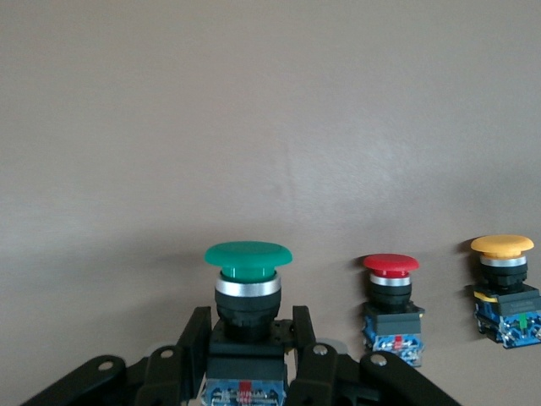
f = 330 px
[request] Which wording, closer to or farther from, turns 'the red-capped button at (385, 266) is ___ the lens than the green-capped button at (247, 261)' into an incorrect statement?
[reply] closer to
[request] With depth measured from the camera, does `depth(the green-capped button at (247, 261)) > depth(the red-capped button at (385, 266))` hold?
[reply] no
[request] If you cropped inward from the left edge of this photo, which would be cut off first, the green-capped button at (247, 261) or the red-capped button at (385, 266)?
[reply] the green-capped button
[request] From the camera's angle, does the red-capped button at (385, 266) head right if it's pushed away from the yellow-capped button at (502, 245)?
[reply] no
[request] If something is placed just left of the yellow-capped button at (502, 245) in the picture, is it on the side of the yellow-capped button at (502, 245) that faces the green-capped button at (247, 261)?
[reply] yes
